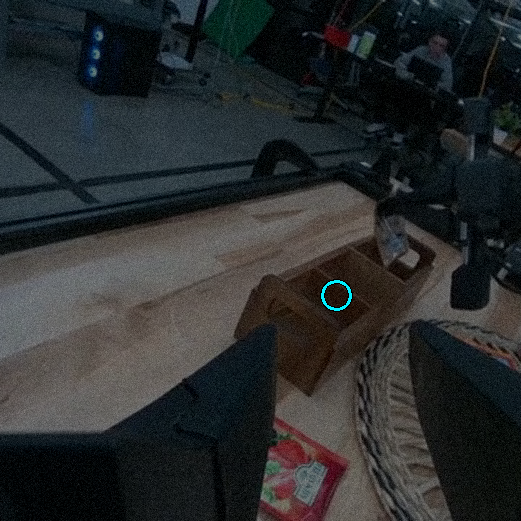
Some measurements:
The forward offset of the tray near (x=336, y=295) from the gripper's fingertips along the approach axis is 29.1 cm.
